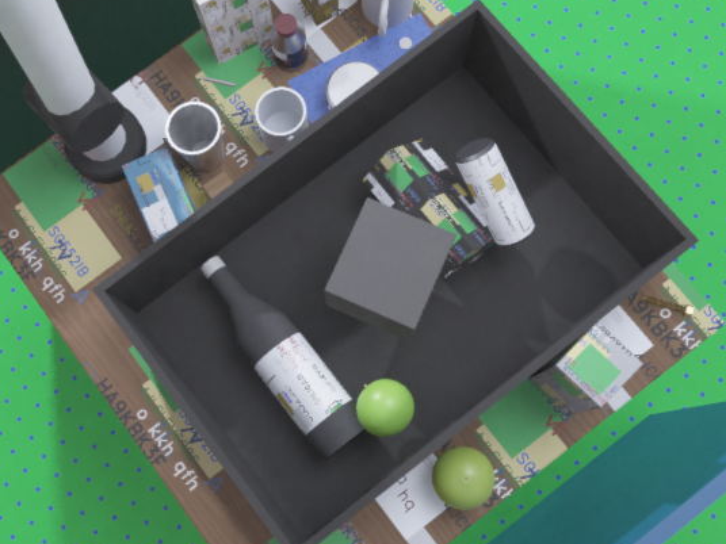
What's the distance from my viewpoint to the mug near (281,117), in feet? Answer in a sentence. Answer: The scene depth at the mug near (281,117) is 4.3 feet.
In this picture, how far from the camera is the can near (495,191), in feet? Answer in a sentence. Answer: The can near (495,191) appears at a camera distance of 3.7 feet.
Which of these two is further from the camera: the spot at pixel (285,292), the spot at pixel (396,311)? Answer in a sentence. Answer: Out of the spot at pixel (285,292) and the spot at pixel (396,311), the one further from the camera is the spot at pixel (285,292).
Let me know the depth of the cup near (197,134). I need it in feet. Answer in a sentence. Answer: The cup near (197,134) lies at roughly 4.2 feet from the camera.
